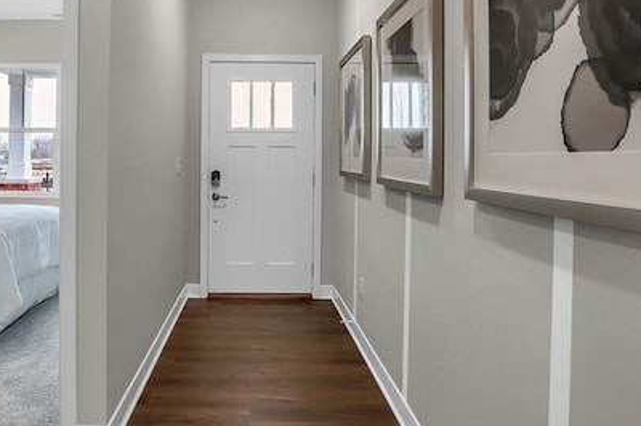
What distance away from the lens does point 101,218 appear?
1927mm

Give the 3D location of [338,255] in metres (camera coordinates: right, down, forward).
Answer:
(0.13, 0.32, 4.14)

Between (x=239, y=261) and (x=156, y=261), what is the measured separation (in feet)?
4.54

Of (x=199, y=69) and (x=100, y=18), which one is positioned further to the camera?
(x=199, y=69)

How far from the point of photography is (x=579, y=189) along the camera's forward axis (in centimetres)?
110

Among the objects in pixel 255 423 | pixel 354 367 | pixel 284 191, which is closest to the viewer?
pixel 255 423

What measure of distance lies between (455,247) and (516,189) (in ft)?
1.64

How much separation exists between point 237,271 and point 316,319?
870 mm

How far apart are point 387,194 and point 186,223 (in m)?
2.13

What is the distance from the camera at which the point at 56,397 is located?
2.42 meters

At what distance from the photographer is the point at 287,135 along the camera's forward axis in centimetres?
428

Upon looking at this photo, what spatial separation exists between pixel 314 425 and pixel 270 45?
116 inches

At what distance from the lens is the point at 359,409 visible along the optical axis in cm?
253

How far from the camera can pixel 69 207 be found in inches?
74.7

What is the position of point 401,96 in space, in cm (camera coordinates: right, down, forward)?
(36, -53, 232)

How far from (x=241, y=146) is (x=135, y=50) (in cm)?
200

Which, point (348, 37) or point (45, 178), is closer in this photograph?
point (348, 37)

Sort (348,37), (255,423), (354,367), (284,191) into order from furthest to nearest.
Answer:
(284,191) → (348,37) → (354,367) → (255,423)

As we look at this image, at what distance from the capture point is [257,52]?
4131 mm

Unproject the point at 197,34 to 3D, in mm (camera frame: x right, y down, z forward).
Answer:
(-1023, -1489, 4066)

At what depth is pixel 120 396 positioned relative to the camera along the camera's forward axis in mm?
2219

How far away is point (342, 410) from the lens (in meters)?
2.51
